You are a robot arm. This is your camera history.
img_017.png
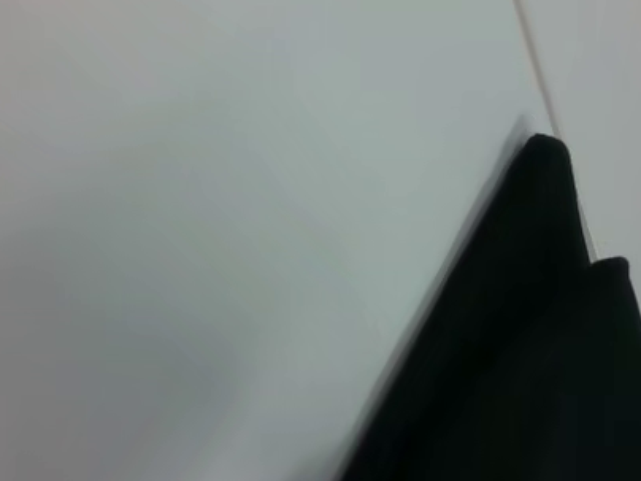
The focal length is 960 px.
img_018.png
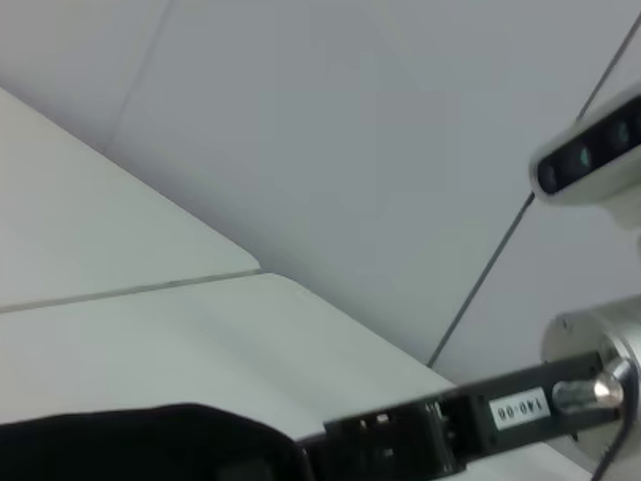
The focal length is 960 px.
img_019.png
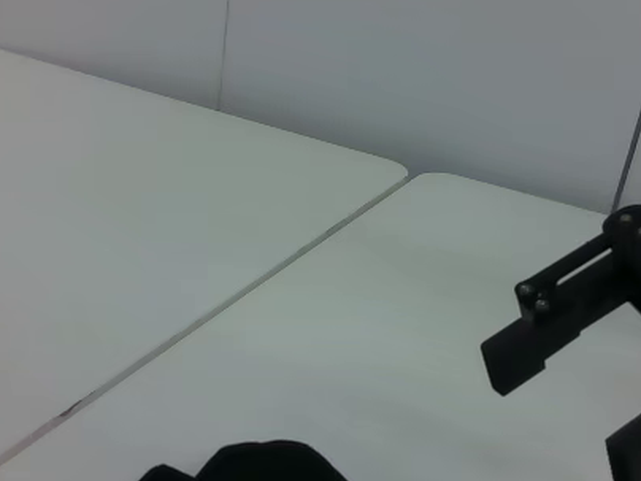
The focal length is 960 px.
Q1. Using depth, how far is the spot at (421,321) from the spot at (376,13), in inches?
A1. Approximately 14.2 inches

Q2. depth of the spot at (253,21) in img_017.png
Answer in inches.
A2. Approximately 7.9 inches

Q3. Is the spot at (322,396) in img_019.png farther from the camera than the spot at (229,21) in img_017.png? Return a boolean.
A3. True

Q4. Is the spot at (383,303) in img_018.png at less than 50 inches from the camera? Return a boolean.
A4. True

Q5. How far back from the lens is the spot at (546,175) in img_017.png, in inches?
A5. Approximately 11.9 inches

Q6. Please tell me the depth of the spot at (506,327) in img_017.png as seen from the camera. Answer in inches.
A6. Approximately 10.8 inches

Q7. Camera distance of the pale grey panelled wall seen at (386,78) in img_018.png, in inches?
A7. Approximately 33.9 inches

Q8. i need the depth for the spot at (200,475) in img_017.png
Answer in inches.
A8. Approximately 6.9 inches

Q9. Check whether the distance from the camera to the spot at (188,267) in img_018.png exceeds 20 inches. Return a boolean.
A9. True

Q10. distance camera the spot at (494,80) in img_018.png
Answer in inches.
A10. Approximately 32.8 inches

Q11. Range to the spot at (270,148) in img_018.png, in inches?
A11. Approximately 35.5 inches

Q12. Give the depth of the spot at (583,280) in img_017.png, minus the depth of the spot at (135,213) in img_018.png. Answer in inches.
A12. -20.4 inches

